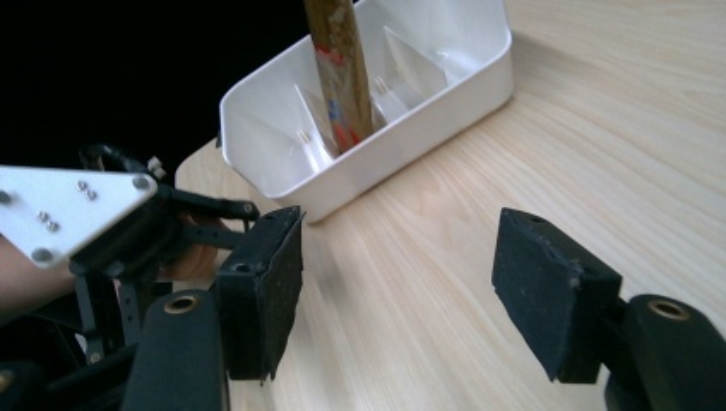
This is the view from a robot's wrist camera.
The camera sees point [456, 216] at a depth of 26.2 cm.
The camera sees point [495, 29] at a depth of 29.1 cm.
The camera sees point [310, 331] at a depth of 26.0 cm.
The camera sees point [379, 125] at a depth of 33.6 cm.
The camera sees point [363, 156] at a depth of 28.4 cm.
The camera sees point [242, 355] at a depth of 7.2 cm.
